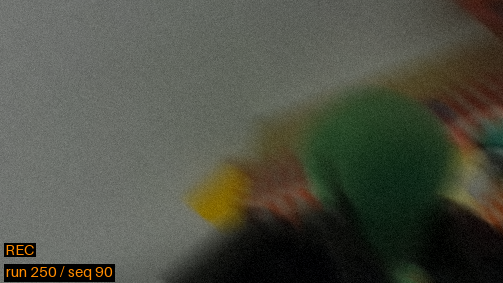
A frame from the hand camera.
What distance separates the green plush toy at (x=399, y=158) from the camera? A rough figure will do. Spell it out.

Thirteen centimetres

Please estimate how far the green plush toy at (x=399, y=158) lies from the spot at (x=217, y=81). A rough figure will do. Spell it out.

Twenty centimetres

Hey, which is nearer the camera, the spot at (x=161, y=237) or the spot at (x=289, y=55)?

The spot at (x=289, y=55)

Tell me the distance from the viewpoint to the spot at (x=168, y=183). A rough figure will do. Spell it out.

Thirty-seven centimetres

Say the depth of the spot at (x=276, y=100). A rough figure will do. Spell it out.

Thirty-three centimetres

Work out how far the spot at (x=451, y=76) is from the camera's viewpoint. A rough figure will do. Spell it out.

Thirty centimetres

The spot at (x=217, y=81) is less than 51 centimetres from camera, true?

Yes

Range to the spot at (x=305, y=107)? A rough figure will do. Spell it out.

Thirty-four centimetres

